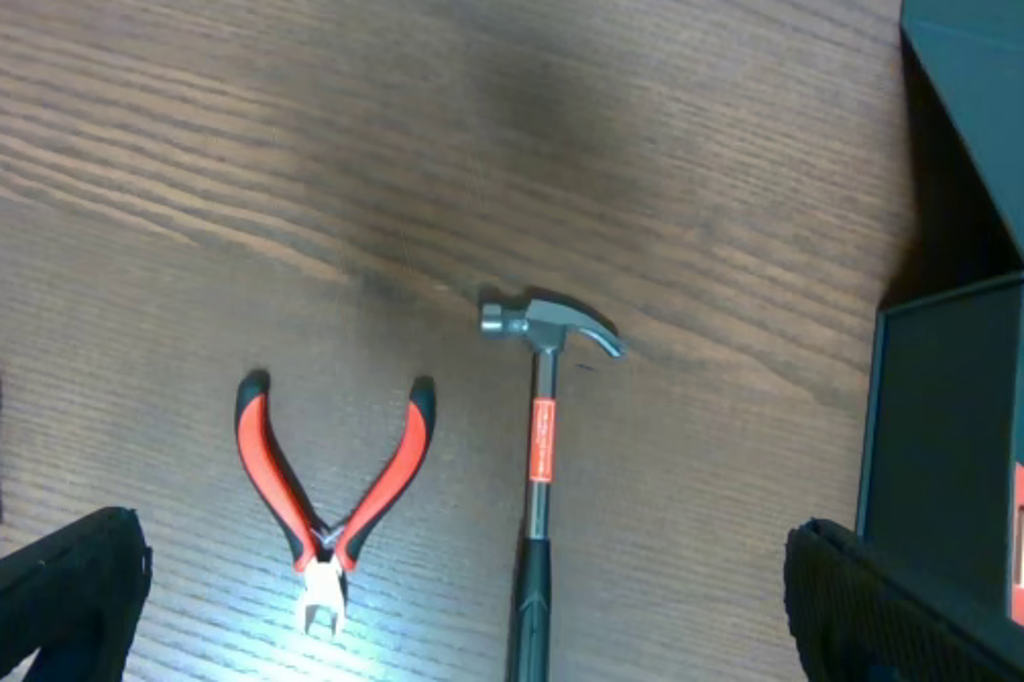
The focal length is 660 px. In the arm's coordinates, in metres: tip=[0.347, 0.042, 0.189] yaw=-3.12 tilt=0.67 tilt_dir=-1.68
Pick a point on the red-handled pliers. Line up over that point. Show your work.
Red-handled pliers: at (324, 546)
Spot straight below the gripper: (420, 487)
Error right in the image ≈ -0.040 m
Error up in the image ≈ -0.024 m
Image right, in the arm's axes = (cos(yaw), sin(yaw)) = (cos(-3.12), sin(-3.12)) = (-1.000, -0.022)
Image up, in the arm's axes = (-sin(yaw), cos(yaw)) = (0.022, -1.000)
Move = error right * image right + error up * image up = -0.040 * (-1.000, -0.022) + (-0.024) * (0.022, -1.000) = (0.039, 0.025) m
New position = tip + move = (0.347, 0.042) + (0.039, 0.025) = (0.386, 0.067) m
Distance to move = sqrt(0.039^2 + 0.025^2) = 0.046 m
Lined up already (within 0.02 m)? 0.046 >= 0.02, so no
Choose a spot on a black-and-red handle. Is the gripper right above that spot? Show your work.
Black-and-red handle: at (410, 457)
Spot straight below the gripper: (420, 487)
Error right in the image ≈ -0.005 m
Error up in the image ≈ 0.013 m
Image right, in the arm's axes = (cos(yaw), sin(yaw)) = (cos(-3.12), sin(-3.12)) = (-1.000, -0.022)
Image up, in the arm's axes = (-sin(yaw), cos(yaw)) = (0.022, -1.000)
Move = error right * image right + error up * image up = -0.005 * (-1.000, -0.022) + 0.013 * (0.022, -1.000) = (0.005, -0.013) m
New position = tip + move = (0.347, 0.042) + (0.005, -0.013) = (0.352, 0.029) m
Distance to move = sqrt(0.005^2 + (-0.013)^2) = 0.014 m
Lined up (within 0.02 m)? 0.014 < 0.02, so yes
